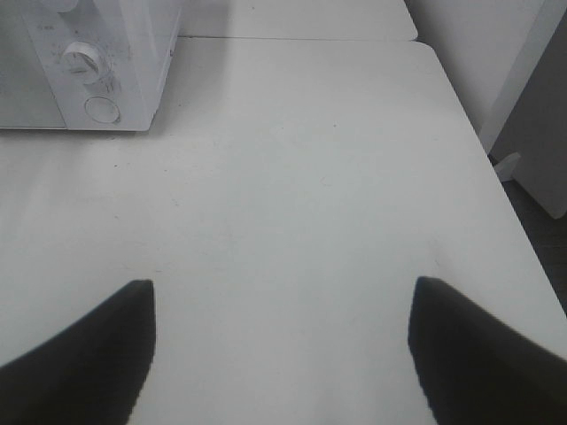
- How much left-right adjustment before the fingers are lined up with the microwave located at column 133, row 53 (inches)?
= left 5.6
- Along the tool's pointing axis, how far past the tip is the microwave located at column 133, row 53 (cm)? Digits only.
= 36.7
